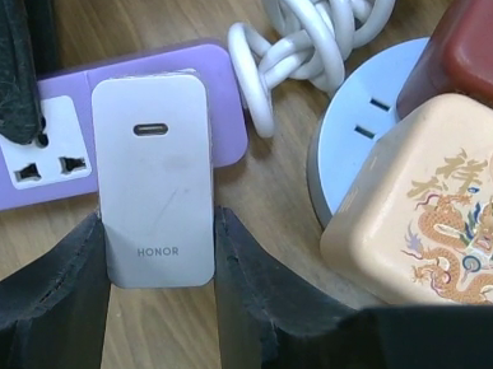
Ignoring horizontal offset, is the cream dragon-printed cube socket near (463, 211) down or up from the white charger near (150, 120) in the frame? Answer: Down
If the robot picked up the cream dragon-printed cube socket near (463, 211), would it need to carry it left or right to reach the white charger near (150, 120)? Answer: Left
Is the white charger near (150, 120) narrow enough for a parallel gripper with a 4 cm stroke? Answer: Yep
